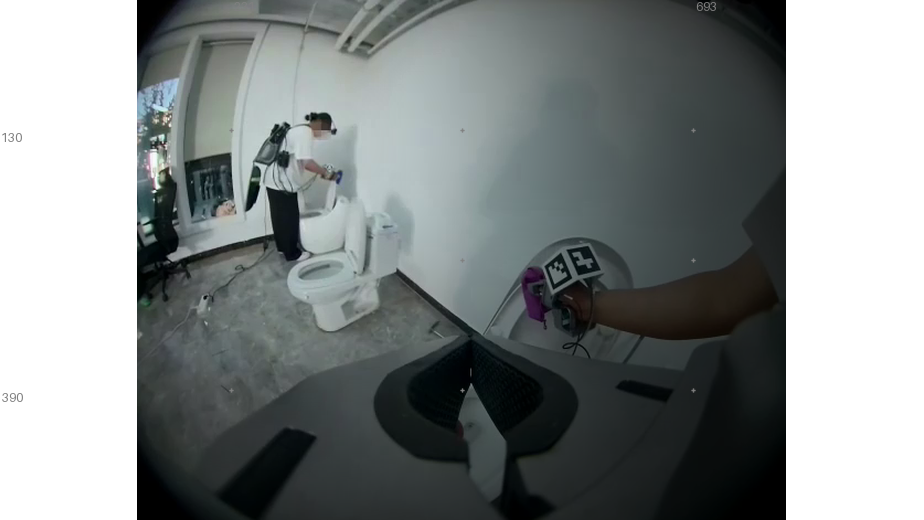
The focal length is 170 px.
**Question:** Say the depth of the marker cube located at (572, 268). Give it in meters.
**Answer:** 0.25 m

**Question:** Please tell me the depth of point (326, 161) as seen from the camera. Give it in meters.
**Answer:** 1.71 m

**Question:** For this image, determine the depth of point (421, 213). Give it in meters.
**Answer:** 1.24 m

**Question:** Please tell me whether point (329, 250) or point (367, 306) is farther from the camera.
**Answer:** point (329, 250)

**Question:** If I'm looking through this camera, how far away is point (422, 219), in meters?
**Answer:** 1.24 m

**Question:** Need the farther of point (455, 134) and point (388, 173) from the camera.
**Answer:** point (388, 173)

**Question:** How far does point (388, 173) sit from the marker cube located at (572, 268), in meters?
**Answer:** 1.67 m

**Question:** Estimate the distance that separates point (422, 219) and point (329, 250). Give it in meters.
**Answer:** 1.24 m

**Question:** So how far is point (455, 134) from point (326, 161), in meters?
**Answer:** 2.06 m

